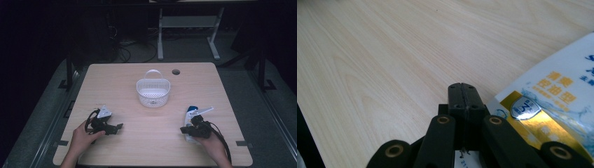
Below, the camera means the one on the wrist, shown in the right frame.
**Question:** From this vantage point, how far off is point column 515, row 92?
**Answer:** About 12.3 centimeters.

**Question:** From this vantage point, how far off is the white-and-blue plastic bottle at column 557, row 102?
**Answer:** About 11.3 centimeters.

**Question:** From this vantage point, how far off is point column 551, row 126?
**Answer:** About 10.8 centimeters.

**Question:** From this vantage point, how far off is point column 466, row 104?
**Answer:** About 8.0 centimeters.

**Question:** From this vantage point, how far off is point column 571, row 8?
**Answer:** About 13.4 centimeters.

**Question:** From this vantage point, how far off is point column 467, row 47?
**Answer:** About 15.0 centimeters.

